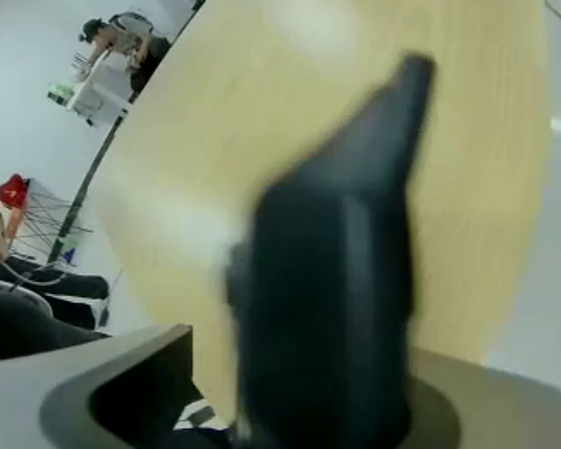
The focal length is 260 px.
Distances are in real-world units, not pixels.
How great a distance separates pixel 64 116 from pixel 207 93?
10.793ft

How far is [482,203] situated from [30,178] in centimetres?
366.1

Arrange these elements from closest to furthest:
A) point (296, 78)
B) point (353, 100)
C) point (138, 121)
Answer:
1. point (353, 100)
2. point (296, 78)
3. point (138, 121)

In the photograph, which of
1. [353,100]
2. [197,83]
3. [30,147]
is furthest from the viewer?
[30,147]

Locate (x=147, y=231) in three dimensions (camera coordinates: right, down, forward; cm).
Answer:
(-14.5, 0.9, 26.0)

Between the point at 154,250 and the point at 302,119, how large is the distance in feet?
0.614

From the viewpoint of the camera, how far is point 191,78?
1.121ft

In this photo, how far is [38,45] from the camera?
172.5cm

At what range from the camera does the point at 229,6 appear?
0.383m

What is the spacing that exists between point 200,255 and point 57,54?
3.506 m

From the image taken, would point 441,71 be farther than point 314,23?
No

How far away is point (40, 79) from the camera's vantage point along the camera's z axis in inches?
74.84

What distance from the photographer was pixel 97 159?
9.016 feet

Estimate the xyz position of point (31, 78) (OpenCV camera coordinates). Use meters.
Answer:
(-2.708, -1.609, 1.827)

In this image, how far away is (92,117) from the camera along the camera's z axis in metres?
2.521

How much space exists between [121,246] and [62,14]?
3523 mm

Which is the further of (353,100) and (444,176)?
(353,100)

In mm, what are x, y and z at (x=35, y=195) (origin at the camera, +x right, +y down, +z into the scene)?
(-2775, -294, 2182)

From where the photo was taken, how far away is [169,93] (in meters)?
0.370

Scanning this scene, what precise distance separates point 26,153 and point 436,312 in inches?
143.58

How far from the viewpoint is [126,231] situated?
11.30 inches

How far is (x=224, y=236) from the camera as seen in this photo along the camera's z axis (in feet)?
0.651

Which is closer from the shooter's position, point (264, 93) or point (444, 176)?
point (444, 176)
